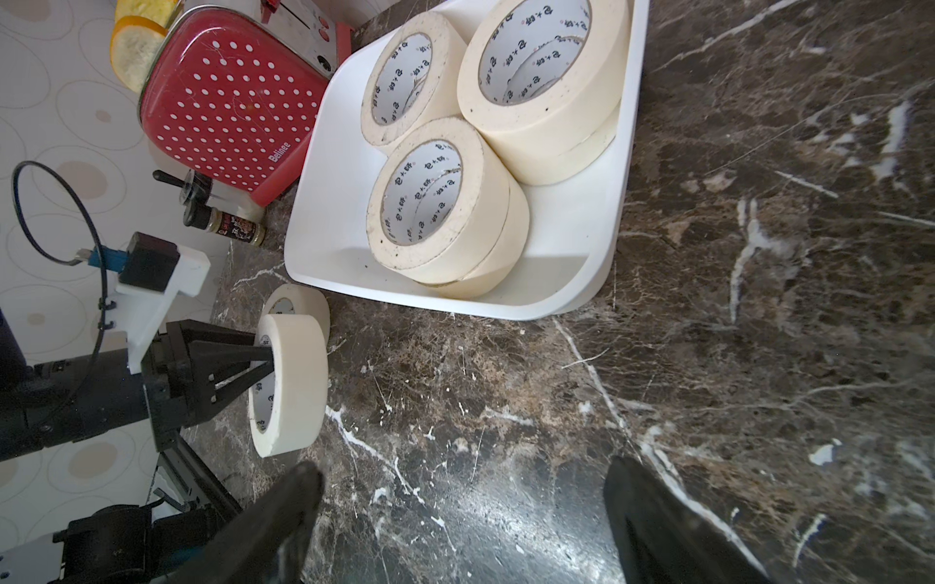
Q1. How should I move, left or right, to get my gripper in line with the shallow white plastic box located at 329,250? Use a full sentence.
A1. To reach the shallow white plastic box located at 329,250, the hand has to go left.

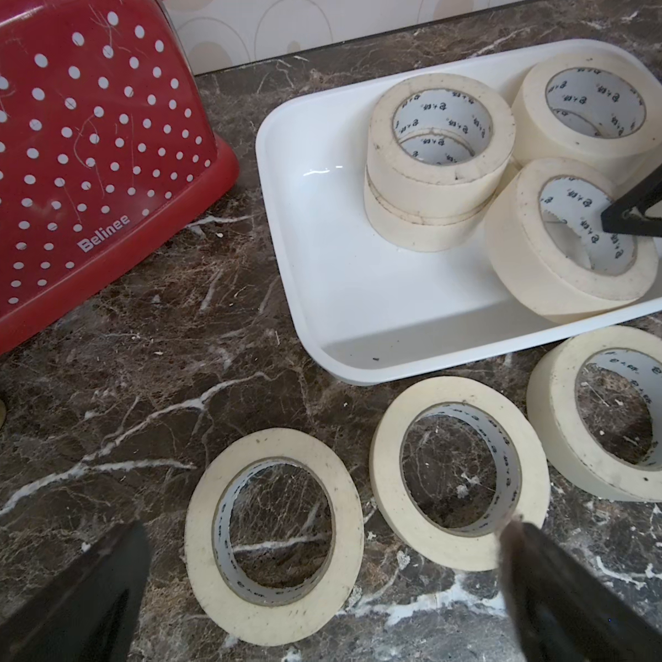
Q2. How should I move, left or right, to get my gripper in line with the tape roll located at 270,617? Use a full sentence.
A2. To reach the tape roll located at 270,617, the hand has to go left.

